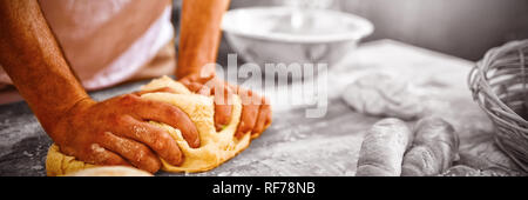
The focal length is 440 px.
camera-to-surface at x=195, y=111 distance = 57.0 cm
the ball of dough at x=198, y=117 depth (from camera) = 57.3 cm
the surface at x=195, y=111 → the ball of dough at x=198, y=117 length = 0.9 cm
